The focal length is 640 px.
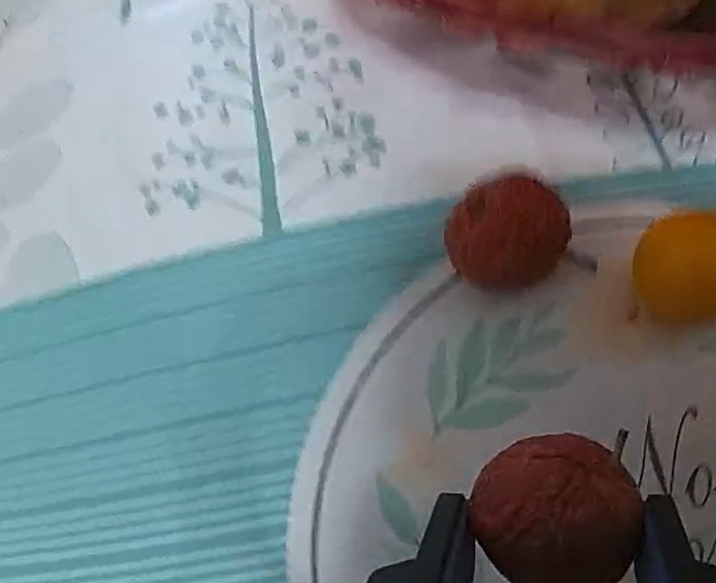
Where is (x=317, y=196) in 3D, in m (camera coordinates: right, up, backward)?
(-0.013, 0.029, -0.200)

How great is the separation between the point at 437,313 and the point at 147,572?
10.8cm

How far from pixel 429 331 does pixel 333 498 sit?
0.170 ft

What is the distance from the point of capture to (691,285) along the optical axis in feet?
0.480

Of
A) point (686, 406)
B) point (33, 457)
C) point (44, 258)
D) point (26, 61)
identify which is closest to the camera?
point (686, 406)

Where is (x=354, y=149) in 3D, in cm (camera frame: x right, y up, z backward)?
(-0.3, 4.6, -20.7)

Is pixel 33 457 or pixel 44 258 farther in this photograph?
pixel 44 258

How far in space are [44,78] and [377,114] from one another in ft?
0.528

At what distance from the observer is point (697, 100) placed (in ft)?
0.659

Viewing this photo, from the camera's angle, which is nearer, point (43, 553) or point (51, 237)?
point (43, 553)

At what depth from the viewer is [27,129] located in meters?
0.241

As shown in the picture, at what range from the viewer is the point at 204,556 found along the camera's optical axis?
157mm

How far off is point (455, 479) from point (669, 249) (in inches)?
3.18

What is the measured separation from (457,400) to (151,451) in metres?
0.087

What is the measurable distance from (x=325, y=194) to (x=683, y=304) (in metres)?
0.112

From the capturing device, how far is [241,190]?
206 mm

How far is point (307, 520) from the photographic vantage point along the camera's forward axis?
157mm

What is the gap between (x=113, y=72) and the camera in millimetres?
246

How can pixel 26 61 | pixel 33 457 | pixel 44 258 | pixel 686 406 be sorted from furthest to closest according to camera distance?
pixel 26 61 → pixel 44 258 → pixel 33 457 → pixel 686 406

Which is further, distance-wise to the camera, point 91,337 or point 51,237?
point 51,237

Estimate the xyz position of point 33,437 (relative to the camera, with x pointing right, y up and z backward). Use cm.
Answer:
(-10.5, -4.1, -18.0)

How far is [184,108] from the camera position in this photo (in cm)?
22.8

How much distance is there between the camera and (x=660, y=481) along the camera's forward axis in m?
0.147
